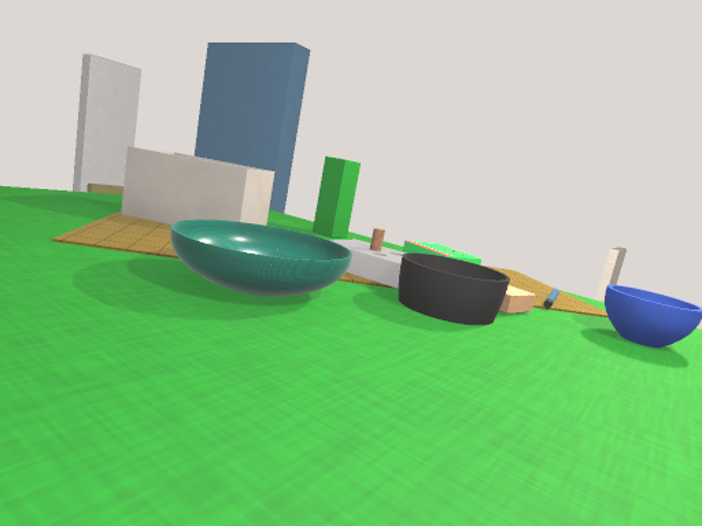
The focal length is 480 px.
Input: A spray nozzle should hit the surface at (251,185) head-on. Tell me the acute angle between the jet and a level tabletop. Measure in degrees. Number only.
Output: 1
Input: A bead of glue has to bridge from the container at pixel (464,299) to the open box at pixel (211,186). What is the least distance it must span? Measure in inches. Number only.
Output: 9.0
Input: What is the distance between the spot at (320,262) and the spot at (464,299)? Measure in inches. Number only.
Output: 5.2
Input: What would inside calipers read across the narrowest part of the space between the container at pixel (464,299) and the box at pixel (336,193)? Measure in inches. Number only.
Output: 11.5
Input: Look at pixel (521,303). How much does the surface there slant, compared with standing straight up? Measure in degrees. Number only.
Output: 1
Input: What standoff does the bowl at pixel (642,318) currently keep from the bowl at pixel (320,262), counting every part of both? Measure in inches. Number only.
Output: 10.1
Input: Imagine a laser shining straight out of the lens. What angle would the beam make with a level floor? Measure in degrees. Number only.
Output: 11
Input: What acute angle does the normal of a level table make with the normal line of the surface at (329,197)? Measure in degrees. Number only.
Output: 90
